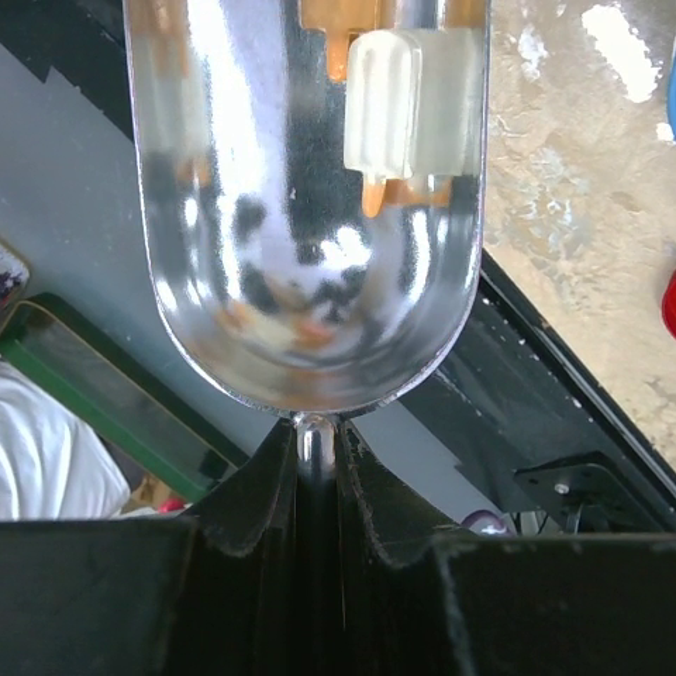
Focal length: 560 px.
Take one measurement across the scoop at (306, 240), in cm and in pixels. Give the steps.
Actual span ≈ 7.7 cm
Opposite edges: (306, 28), (306, 452)
Span in pixels = 452 - 28 = 424 px
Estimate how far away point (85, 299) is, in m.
0.486
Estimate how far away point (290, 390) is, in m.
0.115
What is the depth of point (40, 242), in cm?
45.1
